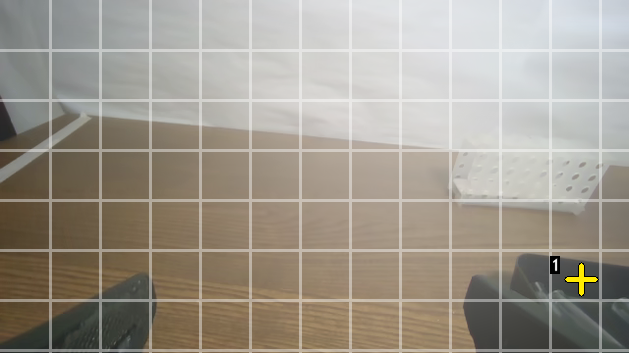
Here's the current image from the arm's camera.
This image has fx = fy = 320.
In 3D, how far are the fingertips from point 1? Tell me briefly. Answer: 36.2 cm, roughly.
